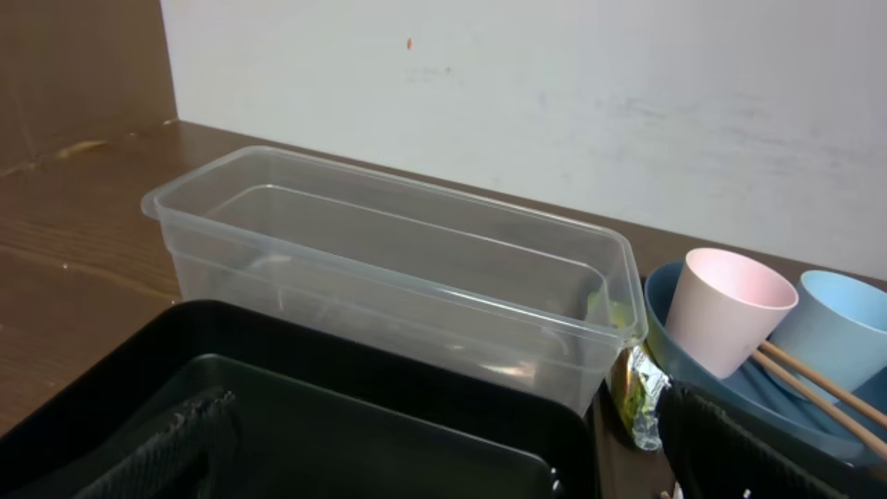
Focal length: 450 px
How far away along the pointing direction is the silver foil from the gripper fingertips in cm? Digits only.
13.6
does the gripper need to shift right to line up with the silver foil
yep
